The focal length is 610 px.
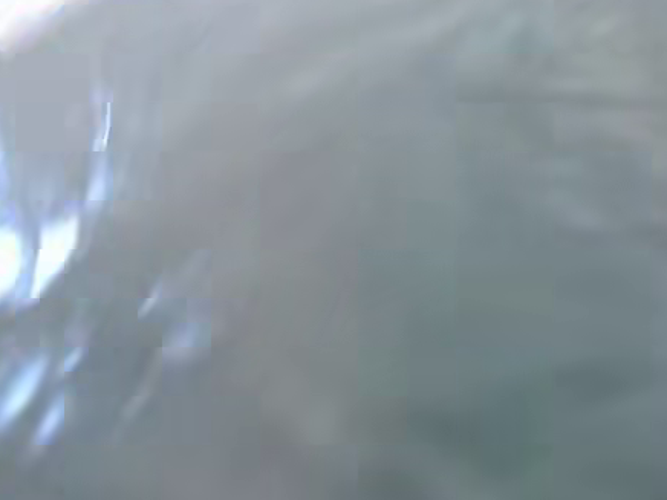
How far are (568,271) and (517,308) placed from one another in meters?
0.015

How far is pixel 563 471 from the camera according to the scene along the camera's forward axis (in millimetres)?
113

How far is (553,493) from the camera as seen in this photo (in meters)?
0.112

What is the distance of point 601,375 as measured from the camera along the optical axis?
12.1cm

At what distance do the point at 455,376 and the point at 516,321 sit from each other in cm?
1.9

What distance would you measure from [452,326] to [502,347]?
13 mm

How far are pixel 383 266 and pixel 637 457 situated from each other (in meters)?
0.073

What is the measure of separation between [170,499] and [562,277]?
4.00 inches

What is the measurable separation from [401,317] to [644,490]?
0.202ft

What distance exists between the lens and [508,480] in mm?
115

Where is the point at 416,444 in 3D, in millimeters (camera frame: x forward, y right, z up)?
(125, 17, -40)

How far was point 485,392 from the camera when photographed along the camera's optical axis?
12.7 centimetres

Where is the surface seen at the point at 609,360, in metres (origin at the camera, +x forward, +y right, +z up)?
(0.122, 0.057, -0.023)

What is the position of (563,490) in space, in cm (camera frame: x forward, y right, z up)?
(11.1, 4.3, -4.4)

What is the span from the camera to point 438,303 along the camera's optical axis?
14.5 centimetres

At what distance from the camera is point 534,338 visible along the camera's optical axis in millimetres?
131

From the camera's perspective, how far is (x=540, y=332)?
0.131 metres

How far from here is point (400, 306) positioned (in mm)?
148
